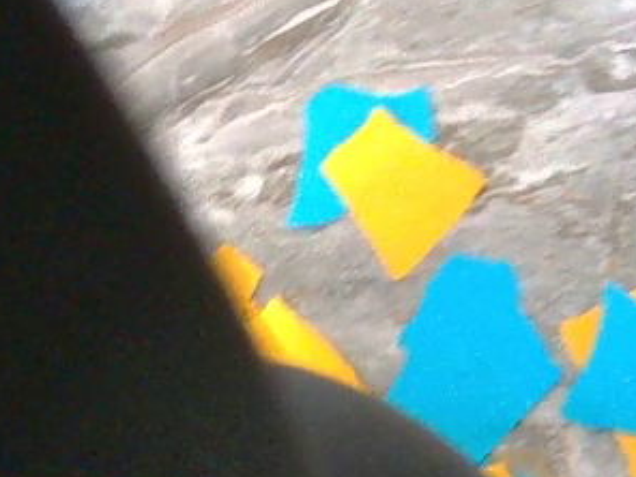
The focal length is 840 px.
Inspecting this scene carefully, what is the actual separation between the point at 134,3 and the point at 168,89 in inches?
3.35

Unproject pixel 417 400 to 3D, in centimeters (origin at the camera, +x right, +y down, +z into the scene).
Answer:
(3.6, 6.0, 32.1)

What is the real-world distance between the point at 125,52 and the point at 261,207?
0.17 meters

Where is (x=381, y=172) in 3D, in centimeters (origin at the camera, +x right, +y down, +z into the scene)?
(2.6, -2.8, 36.5)

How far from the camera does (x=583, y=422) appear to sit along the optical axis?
0.948 ft

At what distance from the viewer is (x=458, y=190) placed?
0.34 m

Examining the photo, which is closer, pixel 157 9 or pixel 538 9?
pixel 538 9

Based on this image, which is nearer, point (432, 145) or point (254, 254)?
point (432, 145)

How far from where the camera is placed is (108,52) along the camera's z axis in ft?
1.65

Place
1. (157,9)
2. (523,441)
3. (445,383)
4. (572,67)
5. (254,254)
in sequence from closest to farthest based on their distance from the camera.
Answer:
1. (523,441)
2. (445,383)
3. (572,67)
4. (254,254)
5. (157,9)

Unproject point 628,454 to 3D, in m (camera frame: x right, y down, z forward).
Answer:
(0.094, 0.066, 0.277)

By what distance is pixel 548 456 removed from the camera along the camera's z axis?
0.29 m

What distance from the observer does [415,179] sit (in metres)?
0.36

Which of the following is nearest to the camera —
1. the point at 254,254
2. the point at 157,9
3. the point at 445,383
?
the point at 445,383

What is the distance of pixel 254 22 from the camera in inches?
17.49

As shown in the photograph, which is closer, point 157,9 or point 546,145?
point 546,145

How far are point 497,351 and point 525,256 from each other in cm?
3.6

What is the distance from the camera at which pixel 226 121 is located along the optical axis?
428mm

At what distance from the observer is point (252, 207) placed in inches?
15.68

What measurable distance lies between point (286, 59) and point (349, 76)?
0.137ft

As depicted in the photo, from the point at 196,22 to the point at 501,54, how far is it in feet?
0.61

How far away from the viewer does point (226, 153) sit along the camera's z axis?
42.0cm
